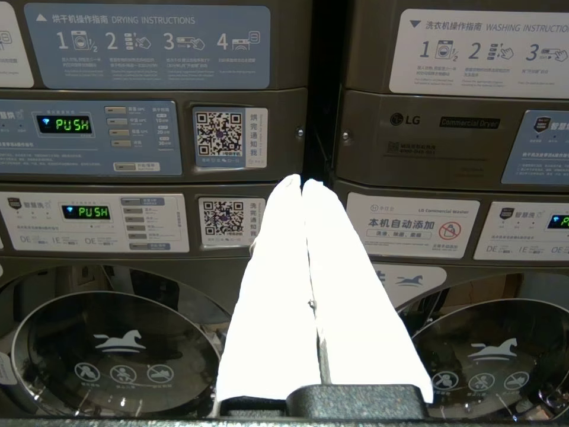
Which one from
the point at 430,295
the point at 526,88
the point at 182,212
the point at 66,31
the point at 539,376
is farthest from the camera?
the point at 539,376

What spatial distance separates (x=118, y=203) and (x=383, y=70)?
40.5cm

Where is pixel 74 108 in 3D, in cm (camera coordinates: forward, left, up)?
(49.8, 27.0, 13.4)

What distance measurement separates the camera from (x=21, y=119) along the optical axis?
50.1 centimetres

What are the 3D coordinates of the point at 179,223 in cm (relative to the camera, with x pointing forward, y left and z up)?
(60.0, 16.0, -1.6)

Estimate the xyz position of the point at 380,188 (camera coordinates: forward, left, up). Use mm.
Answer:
(580, -137, 35)

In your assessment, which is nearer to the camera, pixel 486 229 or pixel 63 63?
pixel 63 63

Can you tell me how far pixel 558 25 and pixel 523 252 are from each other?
33.0 centimetres

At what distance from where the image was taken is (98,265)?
0.640m

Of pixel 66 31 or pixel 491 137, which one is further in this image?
pixel 491 137

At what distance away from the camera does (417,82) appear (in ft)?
1.644

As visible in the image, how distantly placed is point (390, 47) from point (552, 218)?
1.187ft

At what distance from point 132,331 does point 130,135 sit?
40.3 cm

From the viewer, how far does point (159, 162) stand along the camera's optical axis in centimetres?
54.4

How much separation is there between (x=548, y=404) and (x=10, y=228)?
109.3cm

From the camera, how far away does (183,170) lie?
55.5cm

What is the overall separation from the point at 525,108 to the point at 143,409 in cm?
89.2

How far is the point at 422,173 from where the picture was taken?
564mm

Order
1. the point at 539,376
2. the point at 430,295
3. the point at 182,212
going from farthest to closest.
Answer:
the point at 539,376 > the point at 430,295 > the point at 182,212

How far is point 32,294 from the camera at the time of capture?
0.678 meters

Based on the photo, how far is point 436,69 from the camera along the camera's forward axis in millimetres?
493

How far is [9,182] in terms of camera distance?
55.0cm
